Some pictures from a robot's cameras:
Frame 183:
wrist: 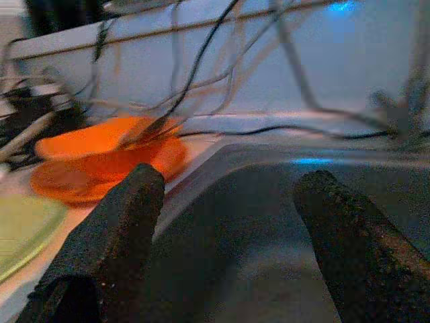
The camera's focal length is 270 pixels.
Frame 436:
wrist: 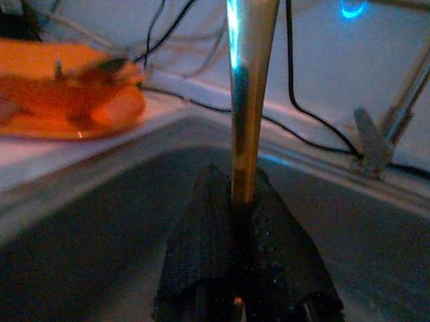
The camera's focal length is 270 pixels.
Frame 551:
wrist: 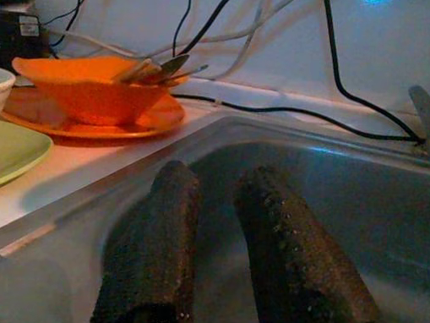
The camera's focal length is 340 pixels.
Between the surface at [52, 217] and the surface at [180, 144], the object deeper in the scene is the surface at [180, 144].
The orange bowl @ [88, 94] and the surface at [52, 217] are 156 millimeters apart.
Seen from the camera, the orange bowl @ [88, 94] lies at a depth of 325 millimeters.
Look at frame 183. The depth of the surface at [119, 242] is 64 millimeters.
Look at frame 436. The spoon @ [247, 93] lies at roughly 63 millimeters from the camera.
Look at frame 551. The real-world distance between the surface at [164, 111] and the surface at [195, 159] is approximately 121 millimeters.
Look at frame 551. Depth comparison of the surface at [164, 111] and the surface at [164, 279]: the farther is the surface at [164, 111].
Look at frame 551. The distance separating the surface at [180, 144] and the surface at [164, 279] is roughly 308 millimeters.
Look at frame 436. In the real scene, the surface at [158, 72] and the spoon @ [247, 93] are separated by 445 millimeters, point to point.
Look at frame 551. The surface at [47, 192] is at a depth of 238 millimeters.
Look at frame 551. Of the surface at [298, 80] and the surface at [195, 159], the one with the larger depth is the surface at [298, 80].
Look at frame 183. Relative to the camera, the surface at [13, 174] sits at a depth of 459 millimeters.
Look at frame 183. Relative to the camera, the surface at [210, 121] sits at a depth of 515 millimeters.
